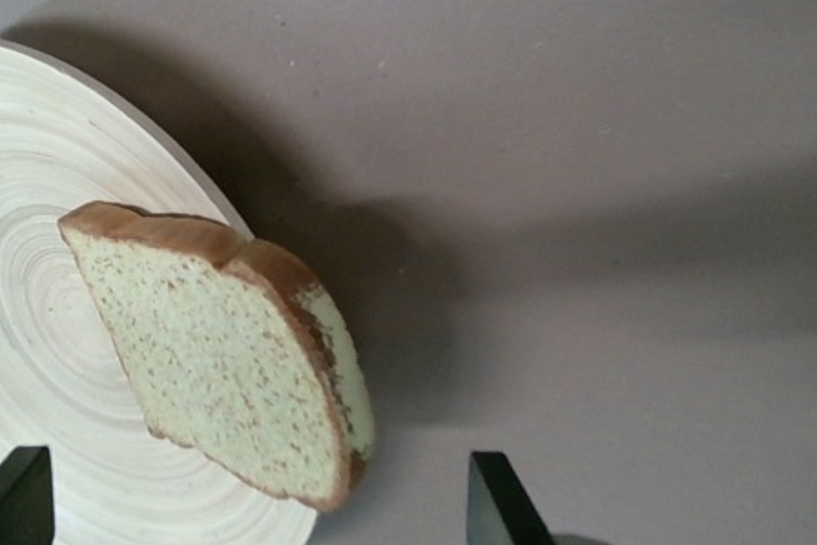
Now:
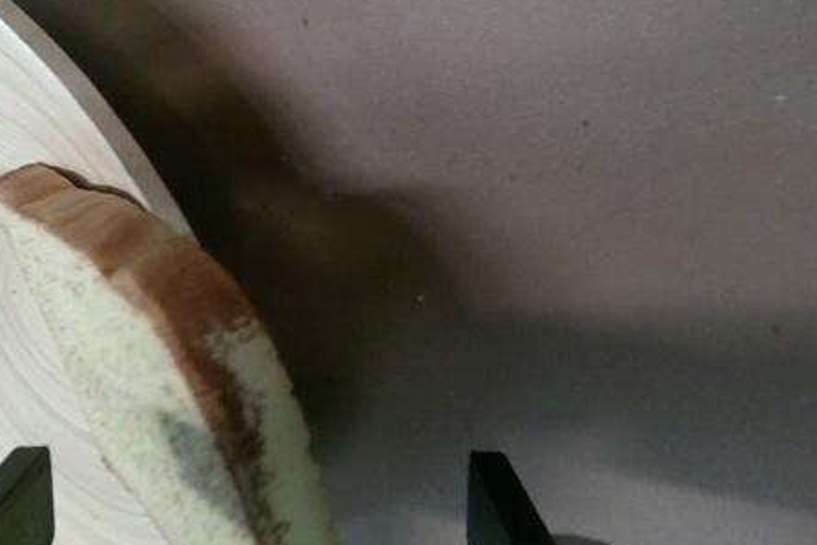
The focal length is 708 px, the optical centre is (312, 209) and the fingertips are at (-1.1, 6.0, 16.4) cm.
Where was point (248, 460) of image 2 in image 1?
[328, 368]
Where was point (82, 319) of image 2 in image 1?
[171, 308]
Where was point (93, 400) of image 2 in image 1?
[158, 375]
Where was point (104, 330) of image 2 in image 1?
[200, 309]
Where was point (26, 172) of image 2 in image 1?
[92, 208]
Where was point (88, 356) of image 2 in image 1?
[166, 337]
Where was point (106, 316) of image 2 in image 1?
[208, 297]
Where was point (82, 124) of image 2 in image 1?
[166, 170]
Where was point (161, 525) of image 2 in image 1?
[224, 459]
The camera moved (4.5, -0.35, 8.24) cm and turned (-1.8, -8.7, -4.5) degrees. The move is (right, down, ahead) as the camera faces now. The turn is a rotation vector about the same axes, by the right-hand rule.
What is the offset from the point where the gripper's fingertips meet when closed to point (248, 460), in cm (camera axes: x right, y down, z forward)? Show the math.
Match in image 1: (328, 368)
Lens distortion: small
Without the rotation = (328, 368) rotated by (1.8, 8.7, 4.5) degrees = (424, 352)
Parallax in x = 424 - 248 = 176 px
Pixels from centre = 424 - 312 = 112 px
Depth = (focal length * move right - pixels from centre * move ahead) / parallax = (708 * 4.5 - 112 * 8.24) / 176 = (3186 - 922.88) / 176 = 2263.12 / 176 = 12.9 cm
Right of the camera = (x - centre x) * depth / focal length = (248 - 312) * 12.9 / 708 = -1.2 cm
Down from the camera = (y - centre y) * depth / focal length = (460 - 209) * 12.9 / 708 = 4.6 cm
Offset = (right, down, depth) - fingertips = (-1.2, 4.6, 12.9) - (-1.1, 6.0, 16.4) = (-0.1, -1.4, -3.5) cm
Between the fingers? maybe
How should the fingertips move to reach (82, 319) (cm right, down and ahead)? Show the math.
Match in image 1: (171, 308)
Lens distortion: small
Without the rotation = (171, 308) rotated by (1.8, 8.7, 4.5) degrees = (274, 277)
Parallax in x = 274 - 82 = 192 px
Pixels from centre = 274 - 312 = -38 px
Depth = (focal length * move right - pixels from centre * move ahead) / parallax = (708 * 4.5 - (-38) * 8.24) / 192 = (3186 - (-313.12)) / 192 = 3499.12 / 192 = 18.2 cm
Right of the camera = (x - centre x) * depth / focal length = (82 - 312) * 18.2 / 708 = -5.9 cm
Down from the camera = (y - centre y) * depth / focal length = (319 - 209) * 18.2 / 708 = 2.8 cm
Offset = (right, down, depth) - fingertips = (-5.9, 2.8, 18.2) - (-1.1, 6.0, 16.4) = (-4.8, -3.2, 1.8) cm
Between the fingers? no
